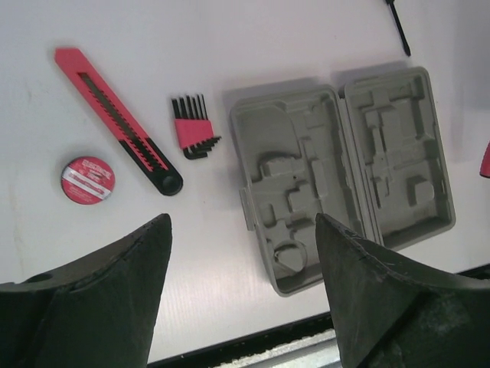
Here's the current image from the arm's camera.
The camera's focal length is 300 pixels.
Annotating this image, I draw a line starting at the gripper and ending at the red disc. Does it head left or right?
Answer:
Left
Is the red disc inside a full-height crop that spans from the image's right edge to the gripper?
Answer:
No
